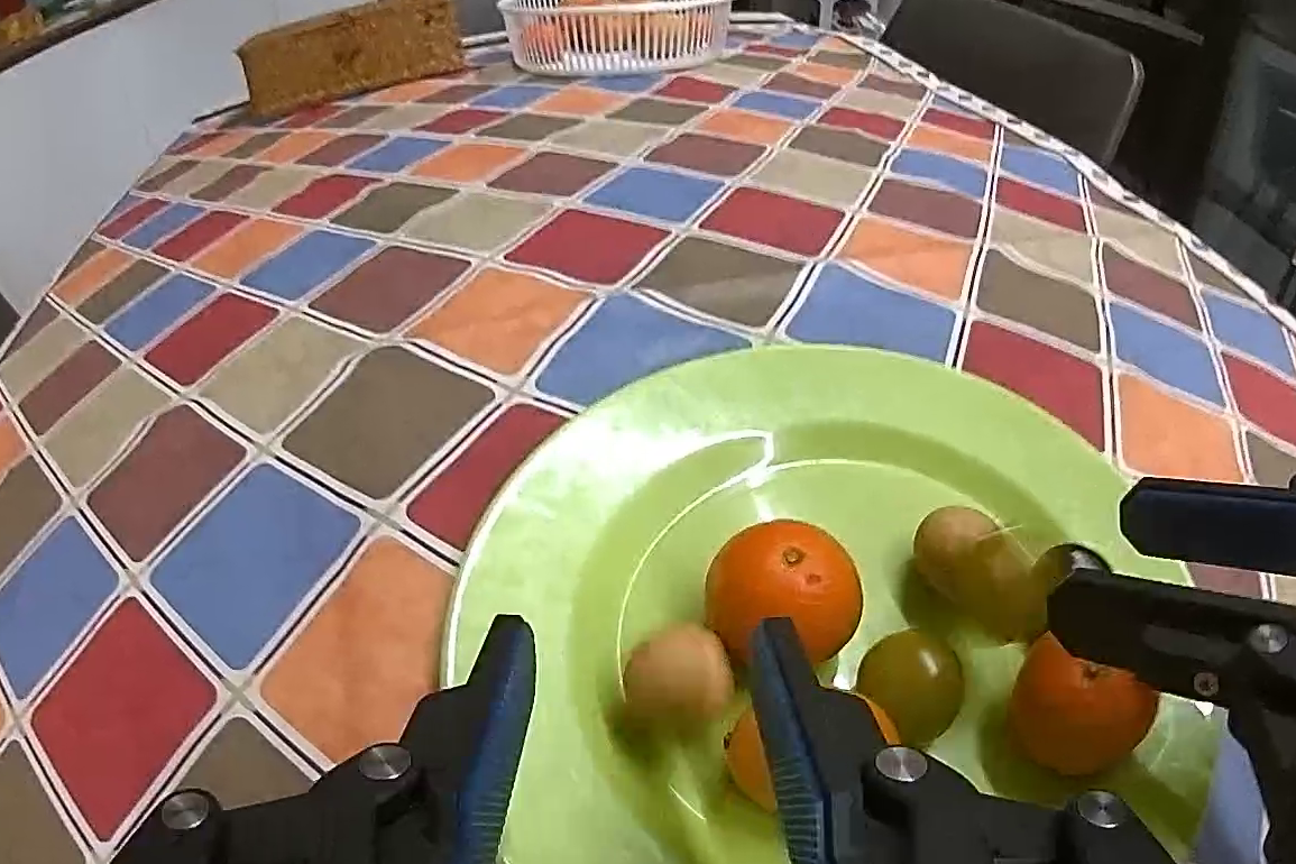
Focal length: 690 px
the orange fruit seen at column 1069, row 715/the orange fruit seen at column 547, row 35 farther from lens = orange fruit seen at column 547, row 35
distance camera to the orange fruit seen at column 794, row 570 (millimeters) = 157
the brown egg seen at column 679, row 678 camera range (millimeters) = 150
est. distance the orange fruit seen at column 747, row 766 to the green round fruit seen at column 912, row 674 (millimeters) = 44
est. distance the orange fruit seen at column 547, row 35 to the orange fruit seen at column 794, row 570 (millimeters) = 644
